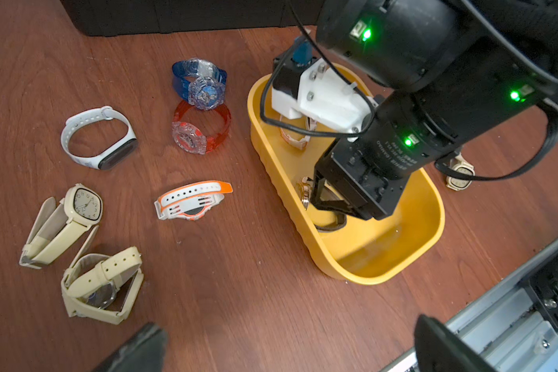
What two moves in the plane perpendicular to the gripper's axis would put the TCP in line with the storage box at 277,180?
19mm to the left, 50mm down
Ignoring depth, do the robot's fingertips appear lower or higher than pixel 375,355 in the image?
higher
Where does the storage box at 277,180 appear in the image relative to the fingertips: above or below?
above
